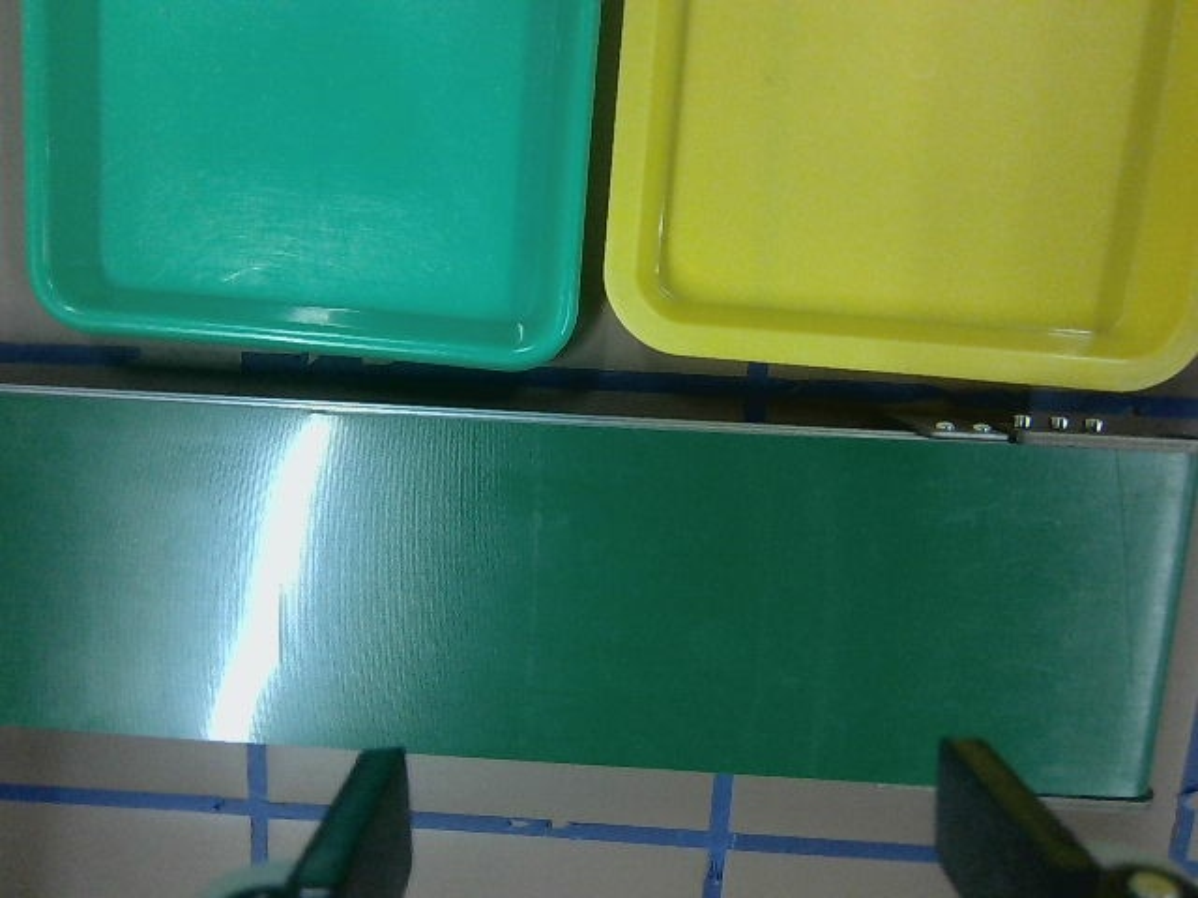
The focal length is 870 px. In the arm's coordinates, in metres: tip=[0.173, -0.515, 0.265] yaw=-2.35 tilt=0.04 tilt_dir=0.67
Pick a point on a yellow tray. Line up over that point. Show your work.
Yellow tray: at (946, 188)
Where the gripper would land: (654, 536)
Error right in the picture ~ 0.135 m
Error up in the picture ~ 0.147 m
Picture right, in the arm's axes = (cos(yaw), sin(yaw)) = (cos(-2.35), sin(-2.35)) = (-0.703, -0.711)
Picture up, in the arm's axes = (-sin(yaw), cos(yaw)) = (0.711, -0.703)
Move = error right * picture right + error up * picture up = 0.135 * (-0.703, -0.711) + 0.147 * (0.711, -0.703) = (0.010, -0.199) m
Goal = tip + move = (0.173, -0.515) + (0.010, -0.199) = (0.183, -0.714) m
Distance to move = sqrt(0.010**2 + (-0.199)**2) = 0.199 m
Lined up before the move (within 0.02 m)? 0.199 >= 0.02, so no
